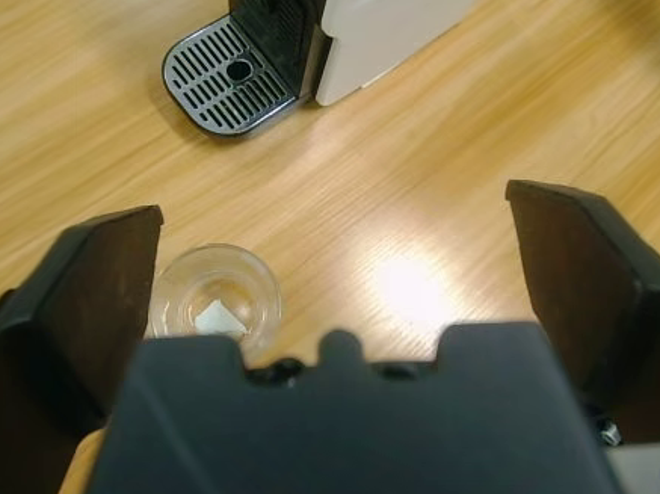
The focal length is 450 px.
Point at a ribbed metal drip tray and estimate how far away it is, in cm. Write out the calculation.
Location: (218, 76)
Edge pixels: (187, 38), (257, 124)
Size in pixels = sqrt((257 - 187)**2 + (124 - 38)**2) = 111 px
Real size ~ 8.2 cm
Depth = focal length * real size / size in pixels = 450 * 8.2 / 111 = 33.2 cm
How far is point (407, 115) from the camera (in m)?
0.383
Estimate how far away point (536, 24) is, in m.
0.430
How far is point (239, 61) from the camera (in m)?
0.335
